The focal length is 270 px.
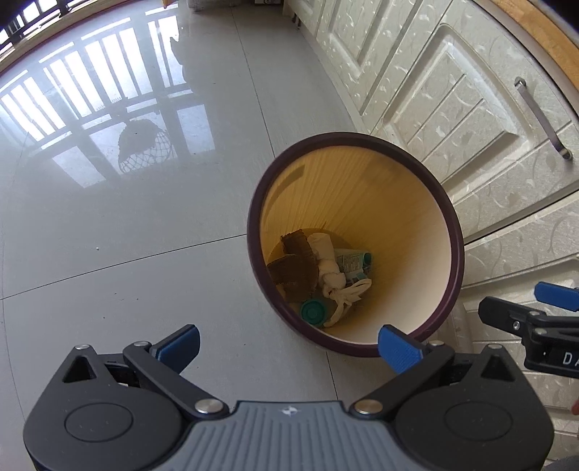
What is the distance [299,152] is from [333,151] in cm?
5.2

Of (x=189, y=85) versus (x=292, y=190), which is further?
(x=189, y=85)

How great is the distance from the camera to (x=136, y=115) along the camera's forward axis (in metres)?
0.559

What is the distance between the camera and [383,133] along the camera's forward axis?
480mm

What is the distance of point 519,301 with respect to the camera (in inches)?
10.04

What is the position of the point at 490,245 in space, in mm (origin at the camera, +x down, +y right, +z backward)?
(-27, 277, -294)

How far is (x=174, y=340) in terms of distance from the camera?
0.110m

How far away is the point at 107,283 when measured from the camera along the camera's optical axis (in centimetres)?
46.4

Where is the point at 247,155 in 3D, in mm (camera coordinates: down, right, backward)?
(-242, -91, -564)

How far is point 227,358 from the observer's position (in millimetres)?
467

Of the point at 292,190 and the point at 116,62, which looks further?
the point at 116,62

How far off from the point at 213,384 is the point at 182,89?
739mm

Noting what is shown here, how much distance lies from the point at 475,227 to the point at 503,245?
5.5cm

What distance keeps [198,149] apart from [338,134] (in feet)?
1.292

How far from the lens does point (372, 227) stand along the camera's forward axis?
1.444 feet

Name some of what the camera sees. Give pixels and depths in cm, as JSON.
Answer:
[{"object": "knotted white cloth", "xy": [331, 275], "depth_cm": 46.7}, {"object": "cabinet doors", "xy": [470, 90], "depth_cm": 24.1}, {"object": "small printed tube", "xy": [353, 261], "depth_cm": 47.1}, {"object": "tiled floor", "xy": [108, 232], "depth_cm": 48.7}, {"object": "green cap", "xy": [312, 310], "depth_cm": 48.8}, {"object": "trash bin", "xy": [453, 232], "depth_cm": 28.1}]

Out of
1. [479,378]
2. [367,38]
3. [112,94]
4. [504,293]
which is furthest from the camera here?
[112,94]

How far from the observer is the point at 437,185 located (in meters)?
0.289
